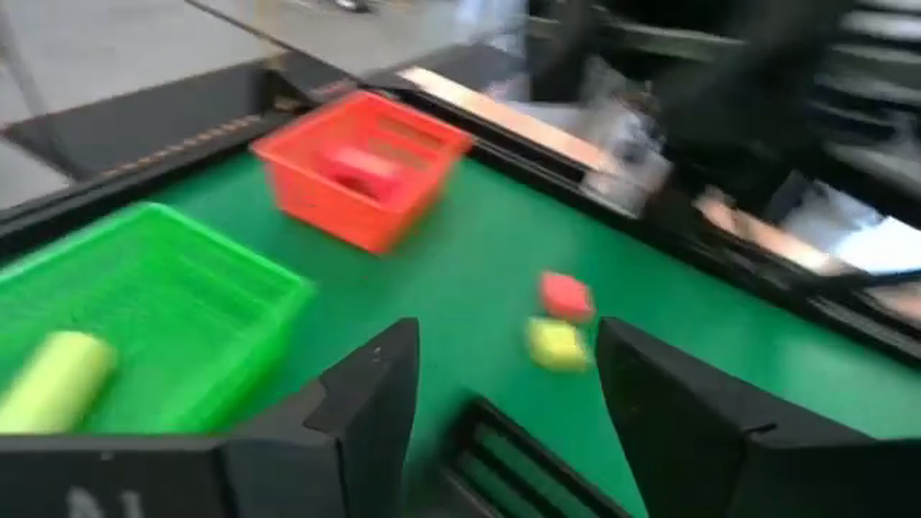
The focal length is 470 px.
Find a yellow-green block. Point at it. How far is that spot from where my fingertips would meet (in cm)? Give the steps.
Where the fingertips would meet: pixel (507, 344), depth ~ 11.0 cm
Yellow-green block: pixel (53, 382), depth ~ 20.3 cm
Forward = object depth - fingertip depth = 20.3 - 11.0 = 9.3 cm
Right of the fingertips ~ -19.1 cm
Down from the fingertips ~ 3.3 cm
Straight-line distance = sqrt(forward**2 + right**2 + down**2) = sqrt(9.3**2 + (-19.1)**2 + 3.3**2) = 21.5 cm
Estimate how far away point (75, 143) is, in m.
1.671
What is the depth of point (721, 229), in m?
0.463
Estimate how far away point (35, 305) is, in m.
0.219
